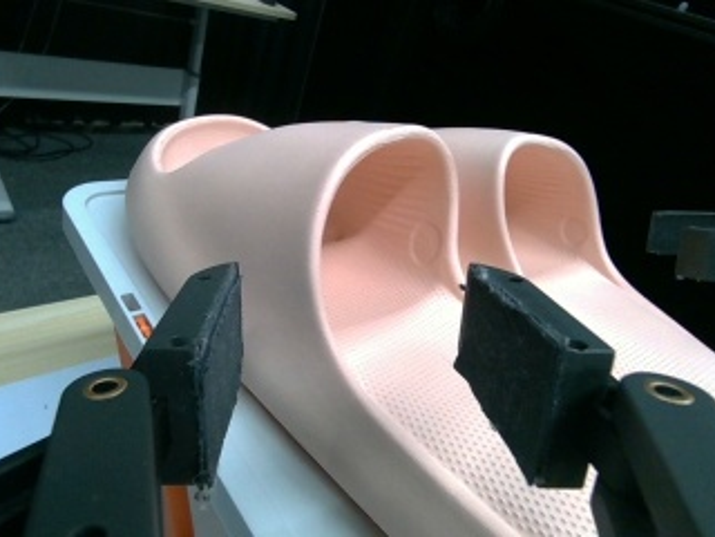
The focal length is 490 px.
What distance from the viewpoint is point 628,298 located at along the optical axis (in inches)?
9.53

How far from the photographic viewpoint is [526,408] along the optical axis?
3.18 inches

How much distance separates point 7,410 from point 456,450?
0.992 ft

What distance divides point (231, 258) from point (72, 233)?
0.303 feet

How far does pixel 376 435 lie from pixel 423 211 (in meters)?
0.100

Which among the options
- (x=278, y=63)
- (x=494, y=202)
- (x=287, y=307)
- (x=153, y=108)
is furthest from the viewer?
(x=278, y=63)

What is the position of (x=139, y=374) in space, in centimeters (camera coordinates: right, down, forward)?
(-3.0, 1.5, 6.4)

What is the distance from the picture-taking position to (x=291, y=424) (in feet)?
0.469

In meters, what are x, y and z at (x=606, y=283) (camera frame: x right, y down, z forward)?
(0.122, 0.007, 0.250)

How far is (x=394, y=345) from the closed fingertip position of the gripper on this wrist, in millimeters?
52

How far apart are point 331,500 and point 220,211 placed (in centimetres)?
9.6

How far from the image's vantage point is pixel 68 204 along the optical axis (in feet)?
0.669

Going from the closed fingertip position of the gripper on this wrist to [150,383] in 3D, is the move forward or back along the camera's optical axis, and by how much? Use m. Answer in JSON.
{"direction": "back", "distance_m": 0.046}

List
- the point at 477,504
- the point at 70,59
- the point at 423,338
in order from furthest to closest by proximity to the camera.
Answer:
the point at 70,59
the point at 423,338
the point at 477,504

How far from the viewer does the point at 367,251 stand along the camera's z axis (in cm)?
21.7

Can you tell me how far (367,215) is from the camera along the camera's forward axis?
220mm

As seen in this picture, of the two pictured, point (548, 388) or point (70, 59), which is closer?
point (548, 388)

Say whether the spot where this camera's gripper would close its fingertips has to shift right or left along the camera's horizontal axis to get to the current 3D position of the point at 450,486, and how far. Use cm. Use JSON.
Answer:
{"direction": "right", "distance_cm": 2.4}

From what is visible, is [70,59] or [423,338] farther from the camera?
[70,59]

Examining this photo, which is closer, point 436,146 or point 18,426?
point 436,146

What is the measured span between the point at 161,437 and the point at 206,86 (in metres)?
2.449

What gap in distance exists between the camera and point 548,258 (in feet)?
0.857

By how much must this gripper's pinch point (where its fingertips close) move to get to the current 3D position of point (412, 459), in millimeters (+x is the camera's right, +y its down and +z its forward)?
(15, 40, 9)

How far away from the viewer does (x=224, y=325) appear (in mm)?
83

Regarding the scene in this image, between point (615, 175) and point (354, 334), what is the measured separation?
1.212 m

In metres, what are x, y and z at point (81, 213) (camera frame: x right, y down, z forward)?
(-0.121, -0.024, 0.202)

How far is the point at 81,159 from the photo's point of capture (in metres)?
1.798
